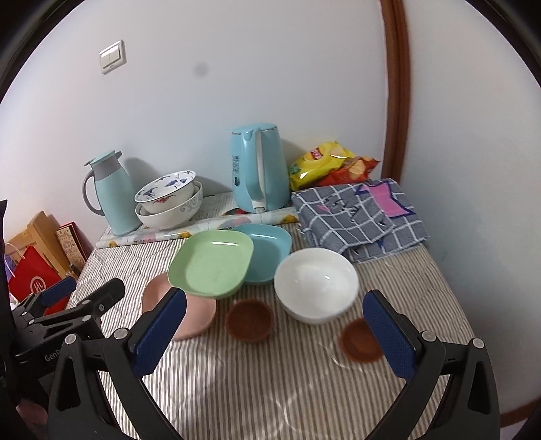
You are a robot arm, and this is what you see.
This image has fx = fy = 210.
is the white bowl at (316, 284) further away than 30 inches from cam No.
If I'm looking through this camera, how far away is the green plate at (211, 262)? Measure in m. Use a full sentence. The green plate at (211, 262) lies at roughly 0.362 meters from the camera.
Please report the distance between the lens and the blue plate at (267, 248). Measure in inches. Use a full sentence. The blue plate at (267, 248) appears at a camera distance of 16.4 inches.
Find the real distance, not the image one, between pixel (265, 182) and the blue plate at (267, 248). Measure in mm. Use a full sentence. Between pixel (265, 182) and the blue plate at (267, 248), the distance is 149 millimeters.
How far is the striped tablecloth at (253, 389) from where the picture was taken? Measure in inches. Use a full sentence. The depth of the striped tablecloth at (253, 389) is 8.7 inches.
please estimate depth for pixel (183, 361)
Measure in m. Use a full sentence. The distance between the lens and pixel (183, 361) is 0.252 meters.
